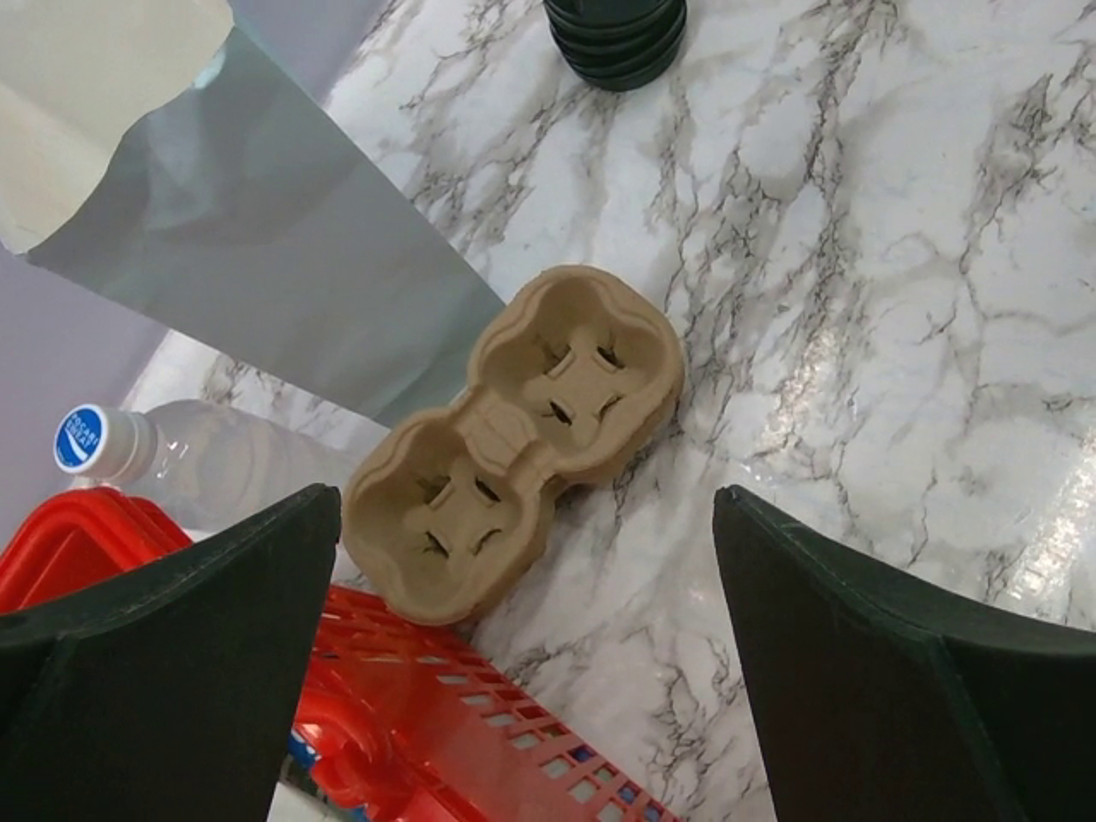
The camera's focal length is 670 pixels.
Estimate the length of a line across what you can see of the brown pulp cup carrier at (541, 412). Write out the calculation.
Physical size ≈ 21.4 cm
Endpoints: (378, 591), (644, 300)
Apparent size = √((644 - 378)² + (591 - 300)²) = 394 px
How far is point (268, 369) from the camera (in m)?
0.331
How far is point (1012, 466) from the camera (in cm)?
35.2
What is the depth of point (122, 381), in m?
0.554
